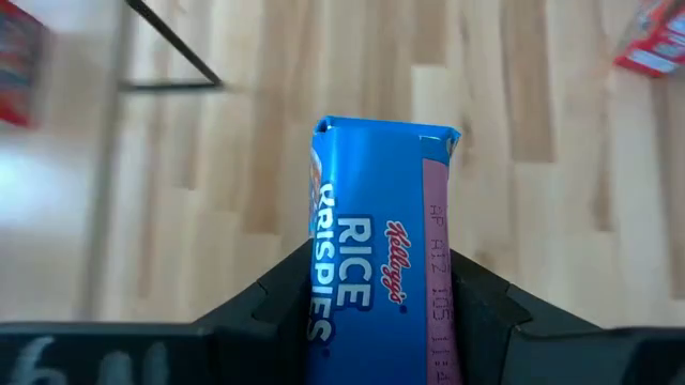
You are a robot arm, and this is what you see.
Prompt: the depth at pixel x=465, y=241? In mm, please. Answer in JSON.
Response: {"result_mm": 325}

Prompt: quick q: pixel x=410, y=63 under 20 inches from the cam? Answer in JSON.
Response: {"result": true}

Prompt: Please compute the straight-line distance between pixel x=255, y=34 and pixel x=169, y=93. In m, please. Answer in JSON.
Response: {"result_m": 0.115}

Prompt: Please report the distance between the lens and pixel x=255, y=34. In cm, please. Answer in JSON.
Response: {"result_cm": 38.1}

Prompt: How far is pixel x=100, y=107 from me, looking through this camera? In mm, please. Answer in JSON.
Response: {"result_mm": 219}

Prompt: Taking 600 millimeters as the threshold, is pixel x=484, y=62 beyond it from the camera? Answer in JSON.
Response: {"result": false}

